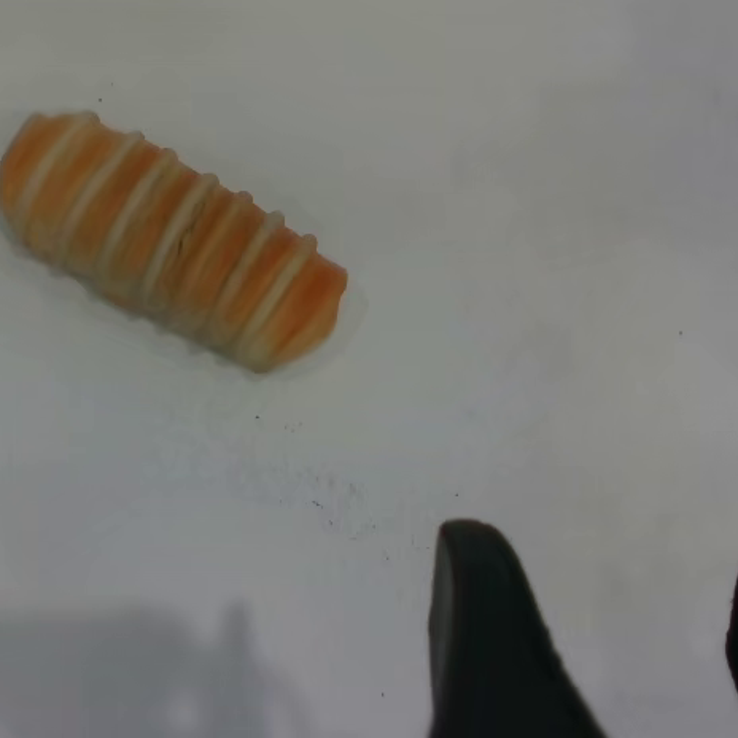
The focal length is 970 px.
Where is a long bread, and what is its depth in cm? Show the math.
Pixel: (170, 239)
Edge pixels: (5, 151), (330, 333)
Size in the image = √((330 - 5)² + (333 - 151)²) = 372 px
Physical size ≈ 13.2 cm
Distance = focal length · physical size / size in the image = 970 · 13.2 / 372 = 34.4 cm
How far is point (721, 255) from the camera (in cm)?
42.0
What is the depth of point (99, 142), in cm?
34.5
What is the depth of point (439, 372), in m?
0.383
